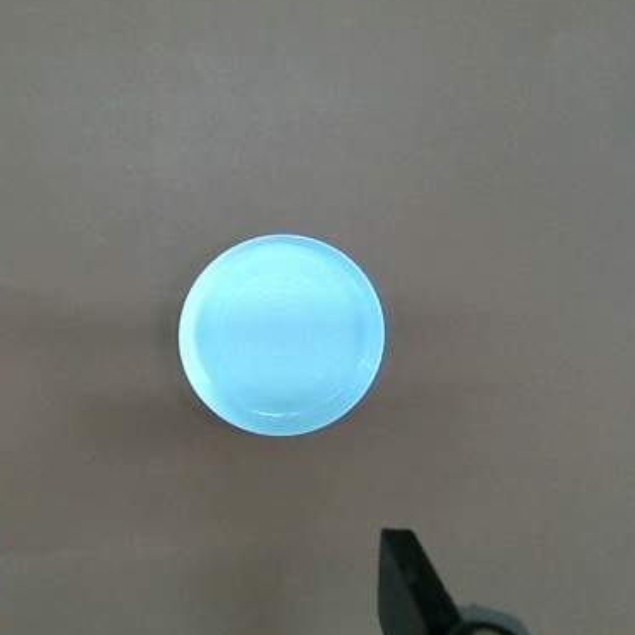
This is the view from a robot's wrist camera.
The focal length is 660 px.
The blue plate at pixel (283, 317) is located 444 millimetres from the end effector's fingertips.
